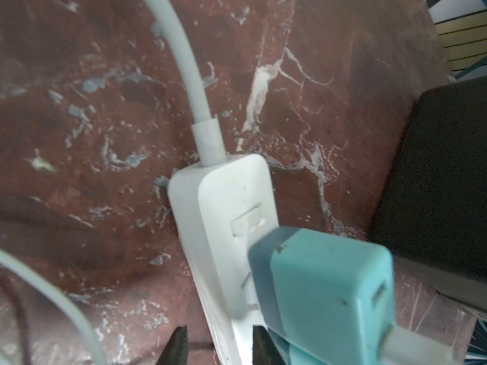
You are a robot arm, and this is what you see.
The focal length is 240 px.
Is the power strip at pixel (221,219) left or right of the gripper, and by how much? I need it in millimeters.
Answer: Right: 1 millimeter
Distance the end effector must still advance to draw level with the power strip at pixel (221,219)? I need it in millimeters.
Answer: 18 millimeters
